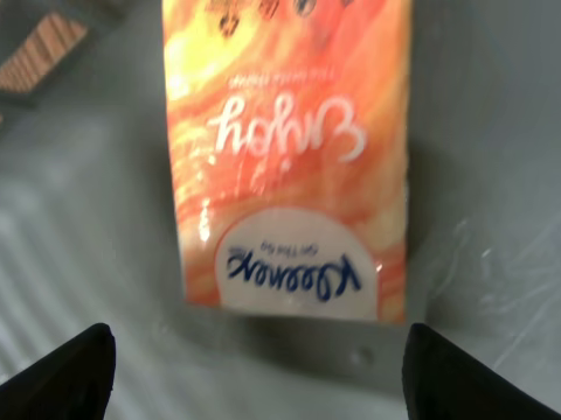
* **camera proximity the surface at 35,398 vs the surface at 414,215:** the surface at 35,398
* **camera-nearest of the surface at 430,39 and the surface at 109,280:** the surface at 430,39
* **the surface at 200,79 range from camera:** 84 mm
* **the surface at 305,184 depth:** 83 mm
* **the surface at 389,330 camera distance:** 109 mm
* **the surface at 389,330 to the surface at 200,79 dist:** 84 mm
